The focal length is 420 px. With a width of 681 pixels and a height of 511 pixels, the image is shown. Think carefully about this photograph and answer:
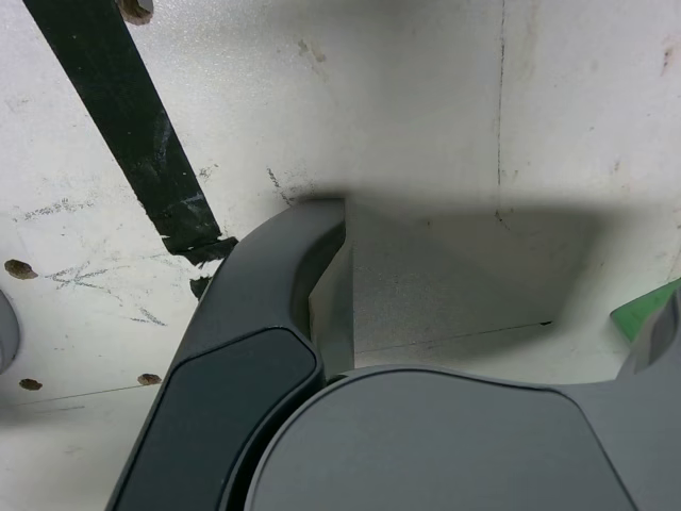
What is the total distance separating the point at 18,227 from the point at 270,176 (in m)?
0.08

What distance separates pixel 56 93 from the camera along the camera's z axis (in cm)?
10.4

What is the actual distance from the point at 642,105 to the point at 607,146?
13mm

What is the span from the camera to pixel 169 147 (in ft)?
0.38

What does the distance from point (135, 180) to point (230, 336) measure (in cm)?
7.0

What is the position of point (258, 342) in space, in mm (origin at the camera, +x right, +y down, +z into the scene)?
(-14, 15, 73)

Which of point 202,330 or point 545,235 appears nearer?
point 202,330

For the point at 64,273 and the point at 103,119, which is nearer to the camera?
the point at 103,119

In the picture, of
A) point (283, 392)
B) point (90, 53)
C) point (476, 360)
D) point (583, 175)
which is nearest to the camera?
point (283, 392)

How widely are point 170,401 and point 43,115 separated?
3.47 inches

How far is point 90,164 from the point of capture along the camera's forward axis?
11.6cm

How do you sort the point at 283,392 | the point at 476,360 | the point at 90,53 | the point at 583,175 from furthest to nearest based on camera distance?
the point at 476,360 > the point at 583,175 > the point at 90,53 > the point at 283,392

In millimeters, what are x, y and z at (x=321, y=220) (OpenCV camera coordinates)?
(-4, -9, 106)

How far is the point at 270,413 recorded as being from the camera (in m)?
0.06

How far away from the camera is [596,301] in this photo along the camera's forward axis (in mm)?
162

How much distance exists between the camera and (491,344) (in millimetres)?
176

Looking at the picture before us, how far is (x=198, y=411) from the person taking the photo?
6.4 cm

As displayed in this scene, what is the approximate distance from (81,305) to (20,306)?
0.02m

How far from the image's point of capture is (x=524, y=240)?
0.463 ft

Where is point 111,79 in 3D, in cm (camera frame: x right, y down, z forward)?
(-5.6, -4.4, 10.2)

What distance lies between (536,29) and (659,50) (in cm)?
3.3

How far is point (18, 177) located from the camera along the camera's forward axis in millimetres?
118

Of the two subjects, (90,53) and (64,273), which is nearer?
(90,53)
